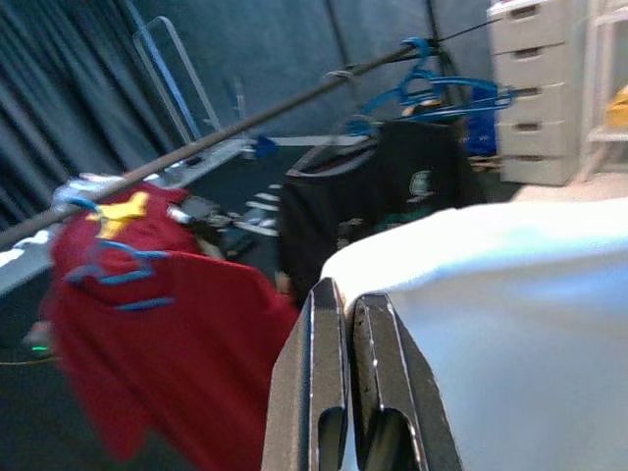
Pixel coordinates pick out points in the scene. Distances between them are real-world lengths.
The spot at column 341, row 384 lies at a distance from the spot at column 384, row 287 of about 1.2 inches.
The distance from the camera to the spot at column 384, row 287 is 3.8 inches.
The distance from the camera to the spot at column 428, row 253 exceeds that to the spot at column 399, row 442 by 1.4 inches.
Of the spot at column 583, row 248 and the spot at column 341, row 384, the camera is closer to the spot at column 341, row 384.
